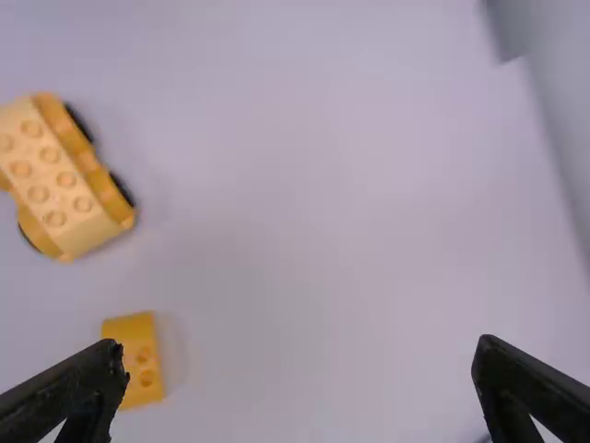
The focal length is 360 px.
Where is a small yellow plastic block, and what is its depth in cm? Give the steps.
Position in the image: (134, 331)
Edges: (126, 316), (143, 404)
Span in the image = √((143 - 126)² + (404 - 316)²) = 90 px
Real span ≈ 5.8 cm
Depth = focal length · real span / span in the image = 360 · 5.8 / 90 = 23.2 cm
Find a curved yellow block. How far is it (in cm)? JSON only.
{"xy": [72, 208], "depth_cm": 19.9}
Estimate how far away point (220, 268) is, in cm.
26.4
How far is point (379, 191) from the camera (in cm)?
30.1
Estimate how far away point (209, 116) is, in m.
0.258
